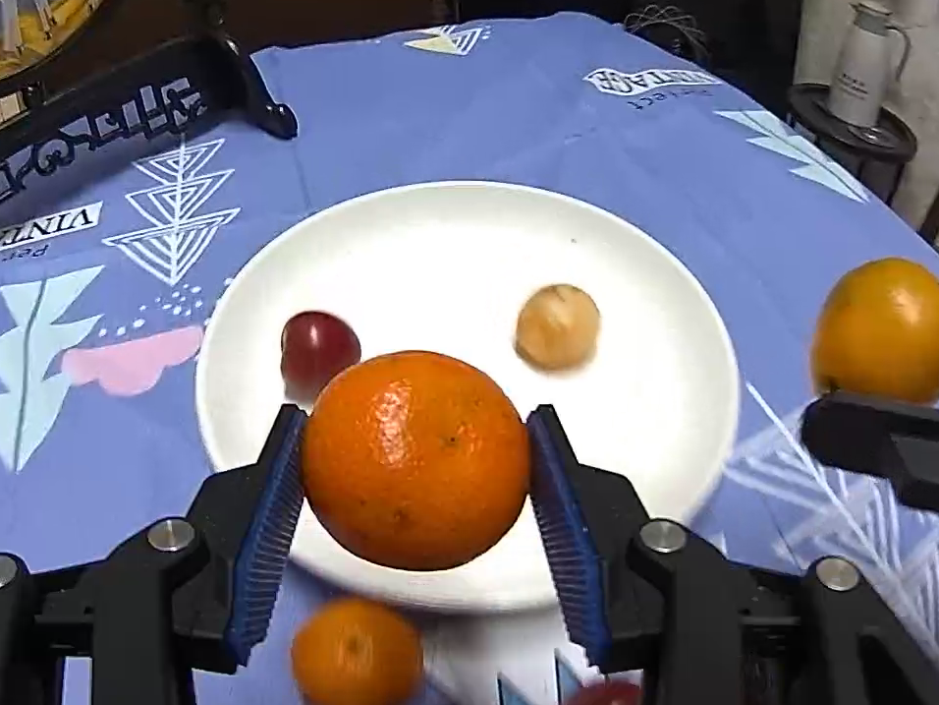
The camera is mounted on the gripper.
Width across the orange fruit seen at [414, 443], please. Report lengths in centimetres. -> 4.2 cm
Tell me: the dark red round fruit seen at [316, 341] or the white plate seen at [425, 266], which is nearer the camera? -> The dark red round fruit
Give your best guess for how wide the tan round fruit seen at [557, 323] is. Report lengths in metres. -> 0.041 m
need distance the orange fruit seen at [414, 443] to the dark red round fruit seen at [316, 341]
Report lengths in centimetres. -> 17.6 cm
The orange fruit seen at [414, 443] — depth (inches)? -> 3.9 in
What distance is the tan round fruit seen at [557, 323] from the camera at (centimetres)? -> 28.1 cm
